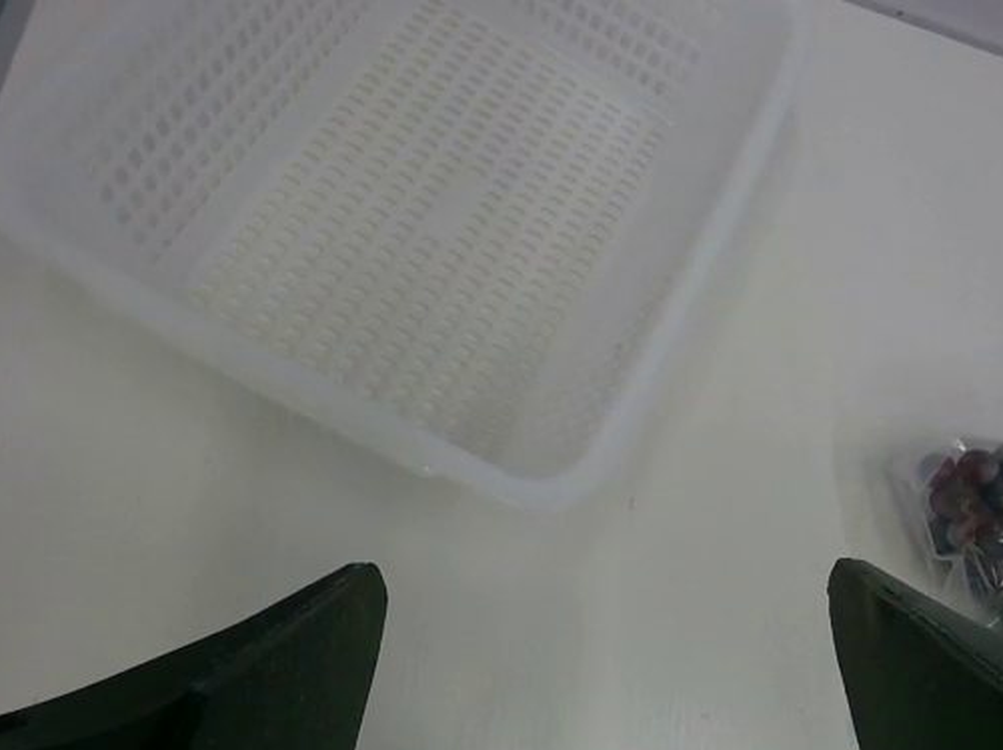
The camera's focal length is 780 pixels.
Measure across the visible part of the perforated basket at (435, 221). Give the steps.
Actual span: about 27.2 cm
Edges: (37, 253), (715, 253)
Apparent span = 715 - 37 = 678 px
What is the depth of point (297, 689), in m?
0.109
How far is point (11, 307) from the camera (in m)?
0.365
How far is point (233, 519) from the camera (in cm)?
36.8
